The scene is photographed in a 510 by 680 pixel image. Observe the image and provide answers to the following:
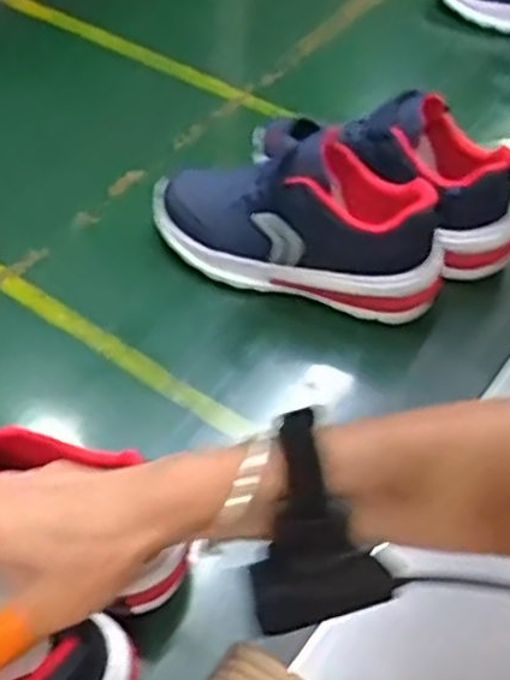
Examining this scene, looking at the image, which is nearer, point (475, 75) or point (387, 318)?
point (387, 318)

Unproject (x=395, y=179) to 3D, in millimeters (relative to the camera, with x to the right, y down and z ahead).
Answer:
(110, -127, 677)

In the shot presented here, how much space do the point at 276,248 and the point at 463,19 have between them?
47.5cm

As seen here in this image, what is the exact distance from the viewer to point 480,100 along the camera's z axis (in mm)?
1087

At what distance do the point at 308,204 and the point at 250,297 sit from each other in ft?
0.329

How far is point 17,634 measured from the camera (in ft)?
1.105

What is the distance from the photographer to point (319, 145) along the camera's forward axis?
634mm

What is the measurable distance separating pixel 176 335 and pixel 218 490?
376 millimetres

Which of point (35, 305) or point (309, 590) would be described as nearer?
point (309, 590)

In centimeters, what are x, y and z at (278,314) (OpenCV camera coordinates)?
(1.8, -2.0, 68.3)

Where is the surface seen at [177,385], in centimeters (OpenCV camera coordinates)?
(-6.0, 3.5, 61.5)

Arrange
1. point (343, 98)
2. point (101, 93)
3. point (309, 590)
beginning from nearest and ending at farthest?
point (309, 590), point (101, 93), point (343, 98)

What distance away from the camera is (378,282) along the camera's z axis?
25.54 inches

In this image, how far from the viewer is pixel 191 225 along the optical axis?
2.261 feet

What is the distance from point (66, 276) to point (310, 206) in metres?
0.221

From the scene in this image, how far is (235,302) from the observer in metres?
0.692

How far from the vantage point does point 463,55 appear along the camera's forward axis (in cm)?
101.8

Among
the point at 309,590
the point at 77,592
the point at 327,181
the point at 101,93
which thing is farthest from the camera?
the point at 101,93

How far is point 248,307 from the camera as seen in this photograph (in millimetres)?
689

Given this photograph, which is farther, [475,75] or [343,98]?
[343,98]

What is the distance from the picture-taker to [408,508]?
33.2 centimetres

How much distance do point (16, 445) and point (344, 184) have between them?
0.346 meters

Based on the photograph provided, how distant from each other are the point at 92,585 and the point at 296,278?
0.385m
